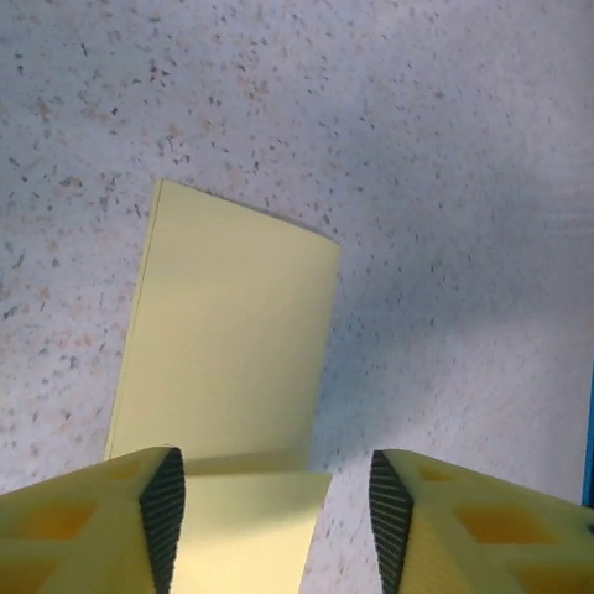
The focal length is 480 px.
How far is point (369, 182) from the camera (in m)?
0.229
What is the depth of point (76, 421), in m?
0.141
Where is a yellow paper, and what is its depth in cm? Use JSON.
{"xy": [224, 353], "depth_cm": 17.7}
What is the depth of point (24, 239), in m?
0.127
